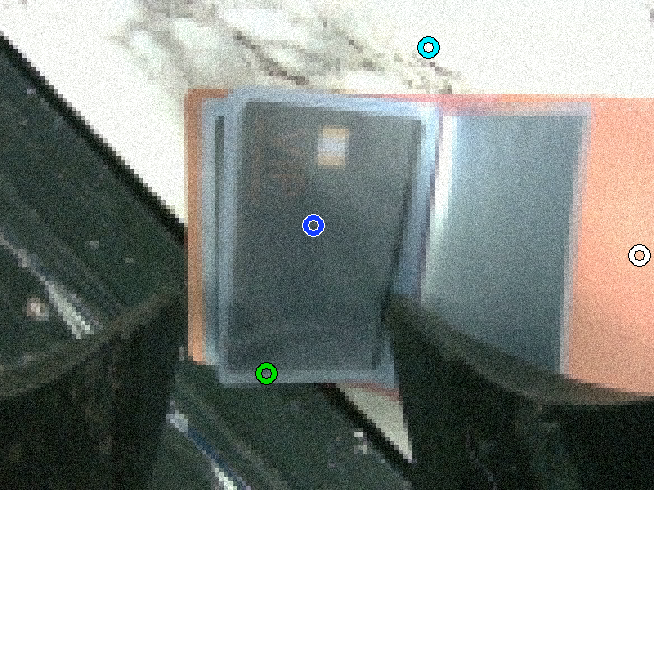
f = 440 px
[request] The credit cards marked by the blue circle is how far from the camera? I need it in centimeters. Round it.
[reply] 14 cm
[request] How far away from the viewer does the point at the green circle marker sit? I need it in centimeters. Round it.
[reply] 15 cm
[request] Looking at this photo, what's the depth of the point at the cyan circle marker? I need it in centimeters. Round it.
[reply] 14 cm
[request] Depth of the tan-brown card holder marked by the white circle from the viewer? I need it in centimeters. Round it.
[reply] 13 cm
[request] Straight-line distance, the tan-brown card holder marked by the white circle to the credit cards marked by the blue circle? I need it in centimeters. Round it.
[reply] 10 cm
